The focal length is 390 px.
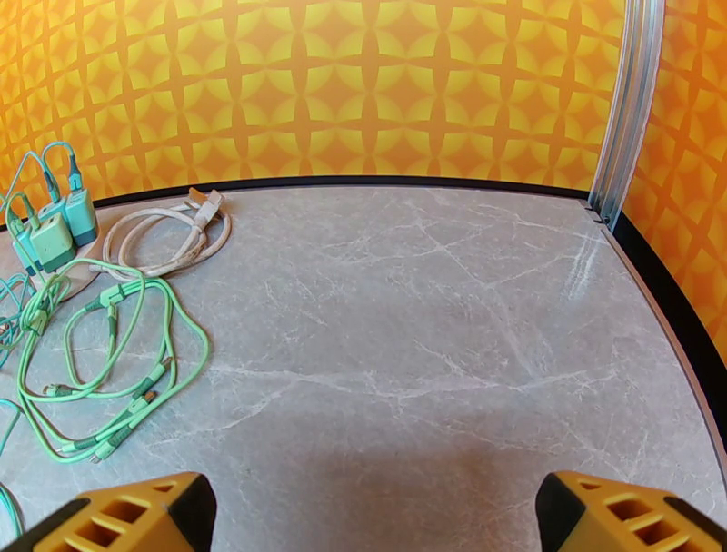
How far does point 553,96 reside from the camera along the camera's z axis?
1.180 ft

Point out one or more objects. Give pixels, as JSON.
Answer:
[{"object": "coiled cream cable", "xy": [164, 240]}]

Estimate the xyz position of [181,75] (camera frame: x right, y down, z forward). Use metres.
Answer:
(-0.224, -0.254, 0.336)

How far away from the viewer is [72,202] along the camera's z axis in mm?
261

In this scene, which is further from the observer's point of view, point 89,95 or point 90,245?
point 89,95

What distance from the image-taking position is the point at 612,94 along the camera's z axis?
346mm

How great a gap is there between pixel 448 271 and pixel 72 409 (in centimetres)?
30.9

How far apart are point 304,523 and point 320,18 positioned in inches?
16.71

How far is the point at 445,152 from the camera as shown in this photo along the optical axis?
0.416 m

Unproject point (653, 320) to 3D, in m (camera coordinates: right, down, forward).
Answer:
(0.238, 0.021, 0.259)

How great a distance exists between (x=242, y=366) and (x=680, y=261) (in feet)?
1.396

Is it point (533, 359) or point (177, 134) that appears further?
point (177, 134)

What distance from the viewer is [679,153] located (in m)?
0.284

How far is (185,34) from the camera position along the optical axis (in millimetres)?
303

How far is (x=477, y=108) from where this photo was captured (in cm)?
37.8

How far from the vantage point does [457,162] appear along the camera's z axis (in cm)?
42.4

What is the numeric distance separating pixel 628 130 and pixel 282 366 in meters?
0.454

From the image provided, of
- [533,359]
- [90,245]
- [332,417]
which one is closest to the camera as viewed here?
[332,417]
